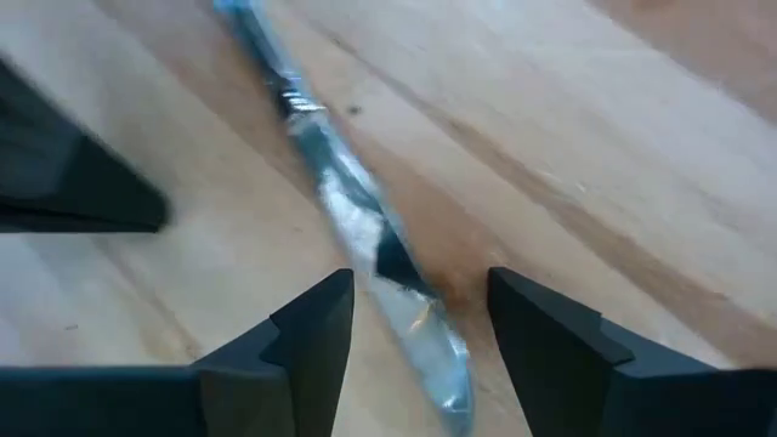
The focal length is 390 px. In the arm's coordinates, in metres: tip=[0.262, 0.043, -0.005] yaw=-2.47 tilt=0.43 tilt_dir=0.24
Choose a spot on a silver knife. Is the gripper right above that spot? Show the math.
Silver knife: at (368, 225)
Going straight down, the gripper lands at: (438, 275)
Offset right in the picture ≈ -0.024 m
Offset up in the picture ≈ 0.014 m
Picture right, in the arm's axes = (cos(yaw), sin(yaw)) = (cos(-2.47), sin(-2.47)) = (-0.783, -0.622)
Picture up, in the arm's axes = (-sin(yaw), cos(yaw)) = (0.622, -0.783)
Move = offset right · picture right + offset up · picture up = -0.024 · (-0.783, -0.622) + 0.014 · (0.622, -0.783) = (0.028, 0.004) m
Goal = tip + move = (0.262, 0.043) + (0.028, 0.004) = (0.290, 0.047) m
Length of the move = √(0.028² + 0.004²) = 0.028 m
Lined up (within 0.02 m)? 0.028 ≥ 0.02, so no
